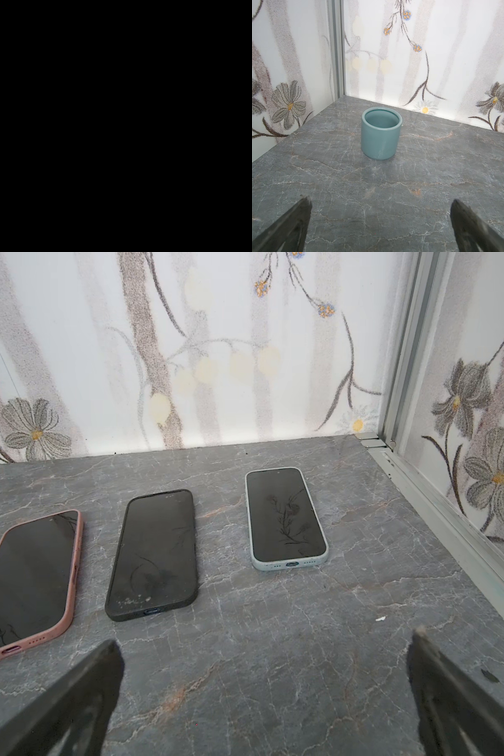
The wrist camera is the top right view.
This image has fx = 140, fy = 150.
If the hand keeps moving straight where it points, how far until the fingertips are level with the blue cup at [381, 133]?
about 5.6 inches
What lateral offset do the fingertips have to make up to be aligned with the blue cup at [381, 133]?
0.2 inches right
